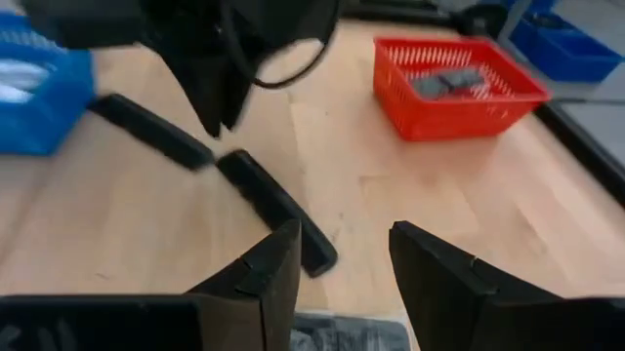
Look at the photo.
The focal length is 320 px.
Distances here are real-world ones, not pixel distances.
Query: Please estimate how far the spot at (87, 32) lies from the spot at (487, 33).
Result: About 58.9 cm.
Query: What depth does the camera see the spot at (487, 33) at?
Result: About 53.0 cm.
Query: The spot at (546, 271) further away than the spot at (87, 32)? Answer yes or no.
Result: Yes.
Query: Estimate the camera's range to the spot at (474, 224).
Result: About 25.4 cm.
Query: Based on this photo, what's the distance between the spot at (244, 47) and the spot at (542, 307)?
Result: About 18.6 cm.
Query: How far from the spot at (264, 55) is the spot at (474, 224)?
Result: About 20.5 cm.
